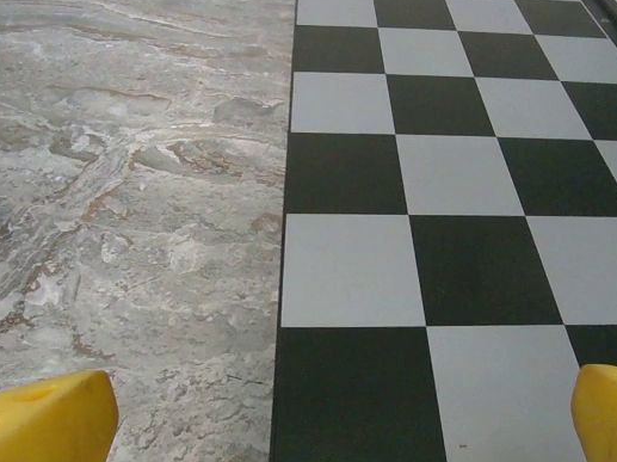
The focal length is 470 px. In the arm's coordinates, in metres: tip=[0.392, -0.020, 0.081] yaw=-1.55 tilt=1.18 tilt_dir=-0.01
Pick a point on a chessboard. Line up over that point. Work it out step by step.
Chessboard: pixel (501, 209)
Where the gripper would land: (340, 429)
Error right in the picture ≈ 0.055 m
Error up in the picture ≈ 0.071 m
Picture right, in the arm's axes = (cos(yaw), sin(yaw)) = (cos(-1.55), sin(-1.55)) = (0.021, -1.000)
Picture up, in the arm's axes = (-sin(yaw), cos(yaw)) = (1.000, 0.021)
Move = error right × picture right + error up × picture up = 0.055 × (0.021, -1.000) + 0.071 × (1.000, 0.021) = (0.072, -0.054) m
Goal = tip + move = (0.392, -0.020) + (0.072, -0.054) = (0.464, -0.074) m
Length of the move = √(0.072² + (-0.054)²) = 0.090 m
Already lined up (within 0.02 m)? 0.090 ≥ 0.02, so no
